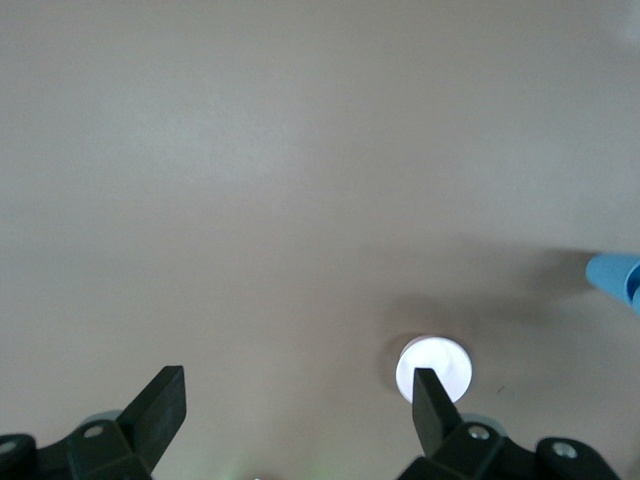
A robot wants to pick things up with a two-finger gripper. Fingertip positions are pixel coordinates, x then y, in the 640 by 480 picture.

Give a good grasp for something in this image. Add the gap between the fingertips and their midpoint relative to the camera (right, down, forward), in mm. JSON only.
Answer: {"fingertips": [[437, 351], [464, 336]], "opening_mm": 51, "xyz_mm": [213, 167, 644]}

